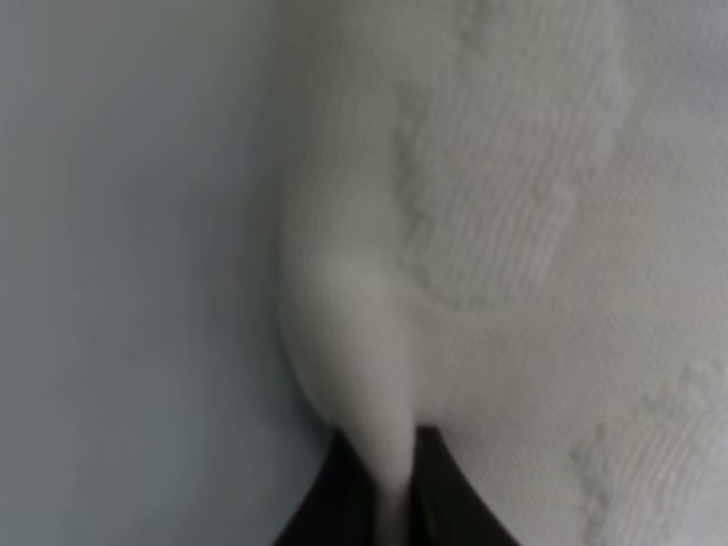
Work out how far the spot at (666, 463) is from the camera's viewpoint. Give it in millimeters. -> The depth is 107 millimeters.
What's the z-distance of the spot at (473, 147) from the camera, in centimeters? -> Somewhere near 9.8 centimeters.
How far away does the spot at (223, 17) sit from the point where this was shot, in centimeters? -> The spot at (223, 17) sits about 9.1 centimeters away.
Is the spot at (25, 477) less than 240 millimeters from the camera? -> yep
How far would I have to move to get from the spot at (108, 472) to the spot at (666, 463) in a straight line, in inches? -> Around 3.3 inches, point to point.
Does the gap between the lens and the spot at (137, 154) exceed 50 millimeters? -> yep
